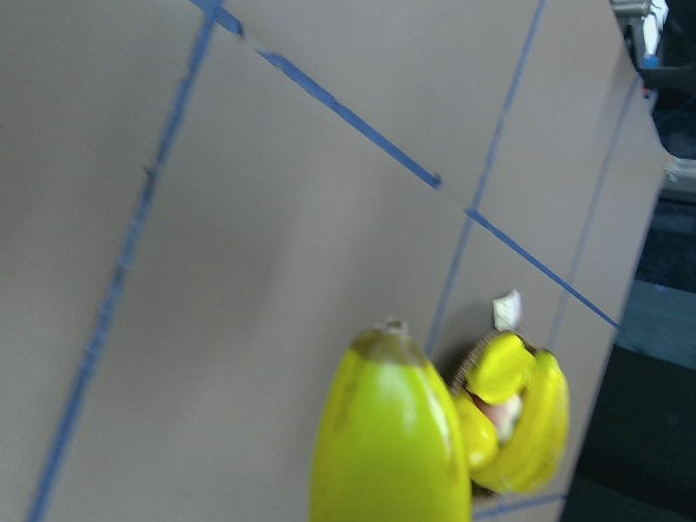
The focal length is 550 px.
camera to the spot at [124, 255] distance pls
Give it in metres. Maybe 0.335m.
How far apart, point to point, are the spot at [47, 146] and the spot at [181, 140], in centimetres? Roughly 8.1cm.
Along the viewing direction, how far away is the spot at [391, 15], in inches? Around 18.5in.
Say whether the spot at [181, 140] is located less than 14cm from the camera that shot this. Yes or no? no
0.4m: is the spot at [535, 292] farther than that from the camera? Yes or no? yes
